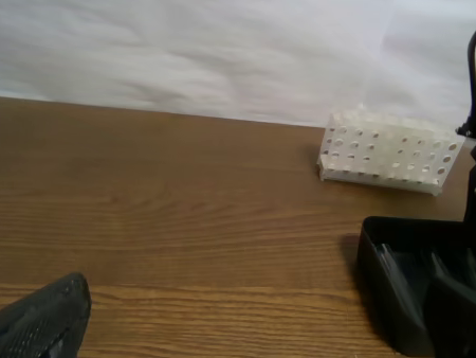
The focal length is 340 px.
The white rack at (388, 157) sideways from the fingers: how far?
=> 18.0 cm right.
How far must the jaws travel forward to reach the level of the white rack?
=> Around 37.7 cm.
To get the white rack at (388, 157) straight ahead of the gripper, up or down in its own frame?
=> Down.
